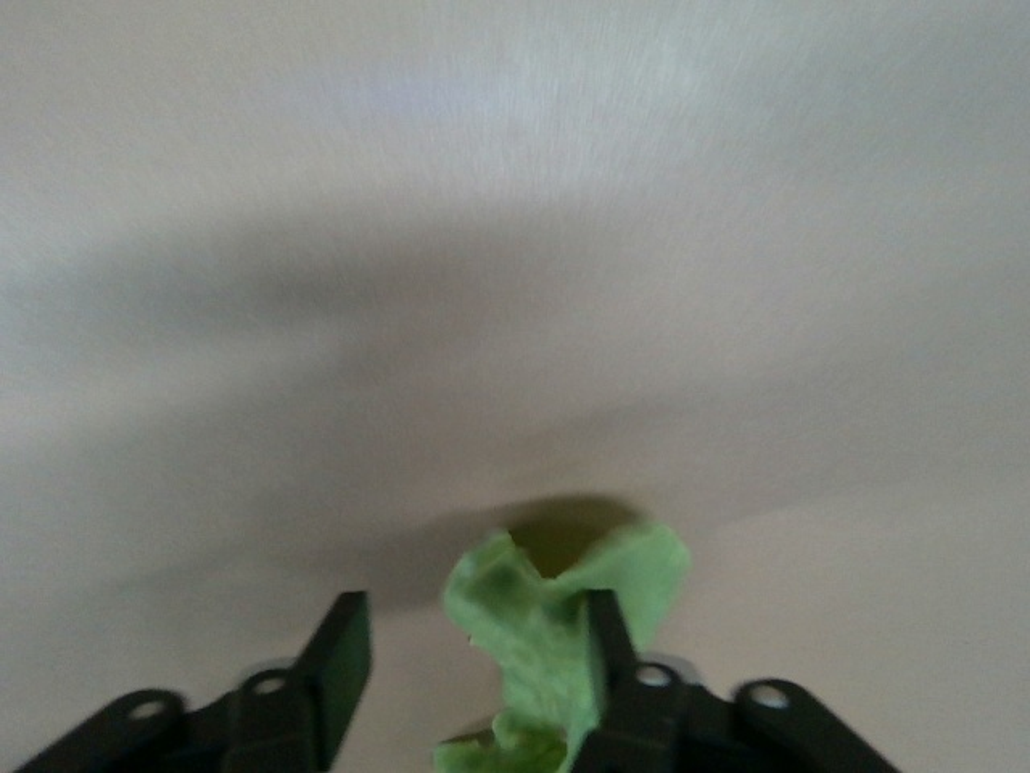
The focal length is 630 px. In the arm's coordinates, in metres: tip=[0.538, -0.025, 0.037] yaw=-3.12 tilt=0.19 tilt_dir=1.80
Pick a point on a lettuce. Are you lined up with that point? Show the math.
Lettuce: pixel (556, 620)
Where the gripper would land: (478, 610)
Gap right in the picture ≈ 0.021 m
Gap up in the picture ≈ -0.001 m
Picture right, in the arm's axes = (cos(yaw), sin(yaw)) = (cos(-3.12), sin(-3.12)) = (-1.000, -0.022)
Picture up, in the arm's axes = (-sin(yaw), cos(yaw)) = (0.022, -1.000)
Move = gap right * picture right + gap up * picture up = 0.021 * (-1.000, -0.022) + (-0.001) * (0.022, -1.000) = (-0.021, 0.001) m
Goal = tip + move = (0.538, -0.025) + (-0.021, 0.001) = (0.517, -0.024) m
Distance to move = sqrt((-0.021)^2 + 0.001^2) = 0.021 m
Lined up (within 0.02 m)? 0.021 >= 0.02, so no
